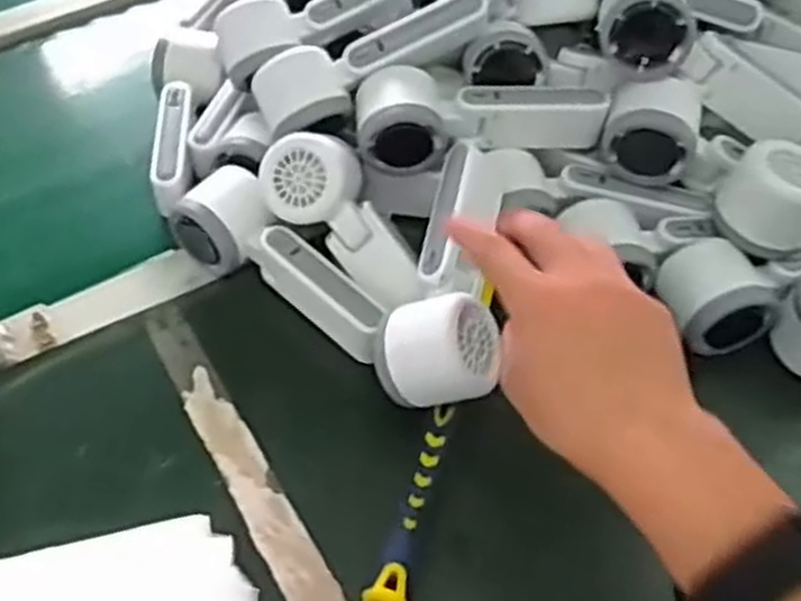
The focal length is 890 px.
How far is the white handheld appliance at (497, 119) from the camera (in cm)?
60.1
